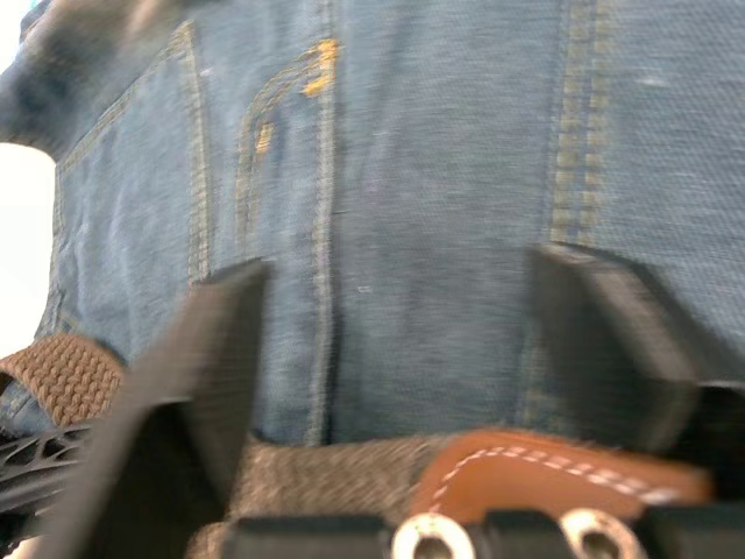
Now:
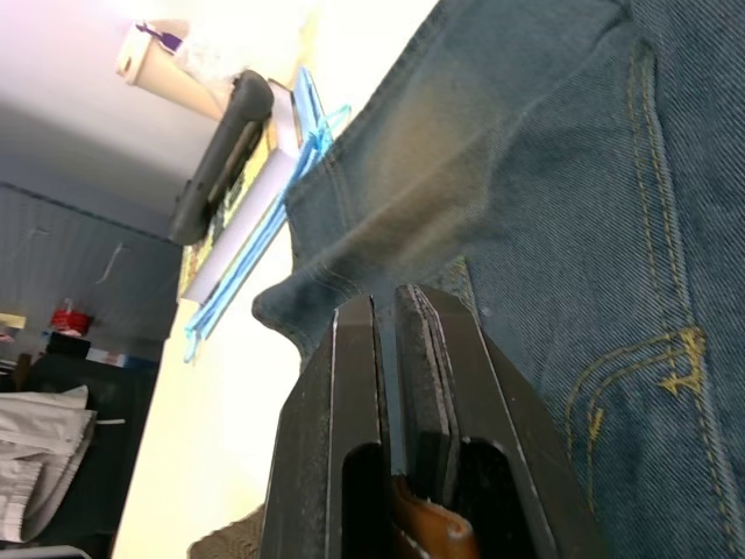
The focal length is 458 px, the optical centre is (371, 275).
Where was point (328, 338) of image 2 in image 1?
on the gripper
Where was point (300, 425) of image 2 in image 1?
on the gripper
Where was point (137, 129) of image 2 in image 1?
out of view
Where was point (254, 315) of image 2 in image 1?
out of view
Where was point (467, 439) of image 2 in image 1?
on the gripper
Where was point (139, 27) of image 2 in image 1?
out of view
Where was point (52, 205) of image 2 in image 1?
out of view
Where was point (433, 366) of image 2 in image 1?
on the gripper
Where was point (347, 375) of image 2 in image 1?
on the gripper
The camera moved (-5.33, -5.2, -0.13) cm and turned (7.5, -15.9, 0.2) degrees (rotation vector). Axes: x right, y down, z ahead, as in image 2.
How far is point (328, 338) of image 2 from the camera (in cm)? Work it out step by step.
Same point in image 1: it moves with the camera, so can't triangulate
Estimated depth ≈ 7.5 cm
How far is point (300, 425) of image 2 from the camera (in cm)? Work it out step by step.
Same point in image 1: it moves with the camera, so can't triangulate
Estimated depth ≈ 6.3 cm
